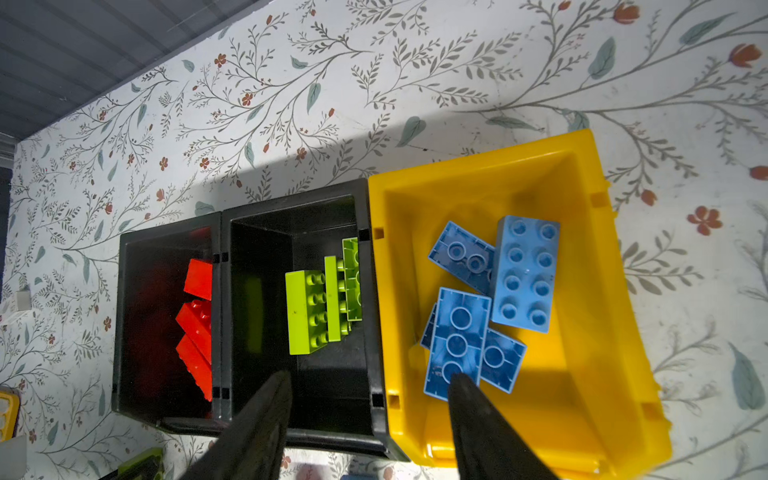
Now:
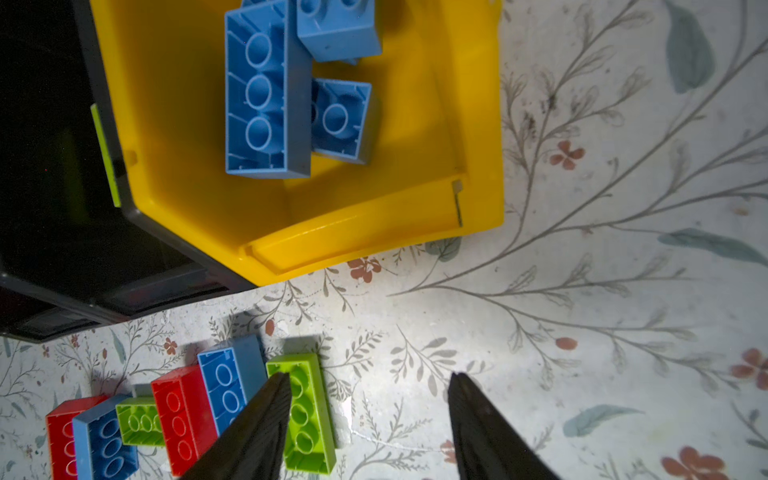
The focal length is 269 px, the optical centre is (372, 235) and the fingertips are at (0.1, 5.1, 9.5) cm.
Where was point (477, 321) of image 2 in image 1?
out of view
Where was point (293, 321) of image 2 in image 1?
[411, 475]
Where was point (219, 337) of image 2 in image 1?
[335, 466]
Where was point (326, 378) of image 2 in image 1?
out of view
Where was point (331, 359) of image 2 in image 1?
out of view
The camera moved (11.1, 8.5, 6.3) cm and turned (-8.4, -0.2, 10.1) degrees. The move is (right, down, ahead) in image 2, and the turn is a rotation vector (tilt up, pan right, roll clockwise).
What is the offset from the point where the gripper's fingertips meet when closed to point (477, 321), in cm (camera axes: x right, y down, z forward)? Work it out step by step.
Match in image 1: out of view, so can't triangulate
Estimated depth: about 13.6 cm
Right of the camera: about 5.3 cm
Down from the camera: about 4.0 cm
Offset = (right, down, depth) - fingertips = (5.3, 4.0, 13.6) - (0.1, 5.1, 9.5) = (5.2, -1.1, 4.1) cm
Between the fingers? no
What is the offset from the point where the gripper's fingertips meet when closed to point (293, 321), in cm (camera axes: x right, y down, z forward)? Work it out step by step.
Match in image 1: (411, 475)
Lens distortion: small
Corrected for the turn = (411, 475) rotated by (8.4, 0.2, -10.1) degrees = (442, 403)
Shift in x = 442 - 293 = 149 px
Pixels from centre = 442 - 372 = 70 px
Depth = (focal length * move right - pixels from centre * move ahead) / shift = (269 * 11.1 - 70 * 6.3) / 149 = (2985.9 - 441) / 149 = 2544.9 / 149 = 17.1 cm
Right of the camera: about -5.1 cm
Down from the camera: about 5.1 cm
Offset = (right, down, depth) - fingertips = (-5.1, 5.1, 17.1) - (0.1, 5.1, 9.5) = (-5.2, 0.0, 7.6) cm
Between the fingers? no
